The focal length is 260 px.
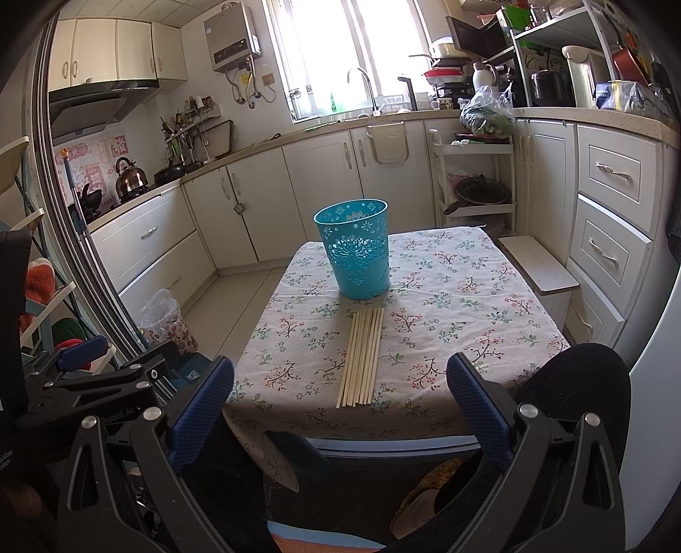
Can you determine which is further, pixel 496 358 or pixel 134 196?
pixel 134 196

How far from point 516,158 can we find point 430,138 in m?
0.439

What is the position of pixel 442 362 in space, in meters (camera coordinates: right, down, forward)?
(0.136, 0.103, 0.320)

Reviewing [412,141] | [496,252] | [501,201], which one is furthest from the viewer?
[412,141]

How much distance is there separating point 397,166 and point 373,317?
104.0 centimetres

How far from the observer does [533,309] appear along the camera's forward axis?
34.1 cm

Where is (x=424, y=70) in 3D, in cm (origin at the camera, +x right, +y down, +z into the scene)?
(58.4, -150.0, 130.5)

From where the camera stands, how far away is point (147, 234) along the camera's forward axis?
1.137m

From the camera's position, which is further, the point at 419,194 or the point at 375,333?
the point at 419,194

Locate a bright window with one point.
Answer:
(341, 55)

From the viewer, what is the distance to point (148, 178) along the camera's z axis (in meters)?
1.530

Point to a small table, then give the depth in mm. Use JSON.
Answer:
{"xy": [468, 306], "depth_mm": 399}

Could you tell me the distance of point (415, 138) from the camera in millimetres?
1109

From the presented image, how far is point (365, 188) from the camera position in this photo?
4.267 feet

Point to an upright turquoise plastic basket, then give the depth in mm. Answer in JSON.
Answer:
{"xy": [356, 249], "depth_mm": 425}

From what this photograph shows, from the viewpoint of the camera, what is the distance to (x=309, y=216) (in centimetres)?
144.0

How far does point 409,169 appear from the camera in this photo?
120.7cm

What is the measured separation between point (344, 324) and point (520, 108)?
106.3 cm

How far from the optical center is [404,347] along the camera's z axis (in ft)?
1.189

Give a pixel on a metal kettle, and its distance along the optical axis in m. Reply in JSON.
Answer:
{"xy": [130, 175], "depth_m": 1.163}

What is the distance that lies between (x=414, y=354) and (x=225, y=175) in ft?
4.805
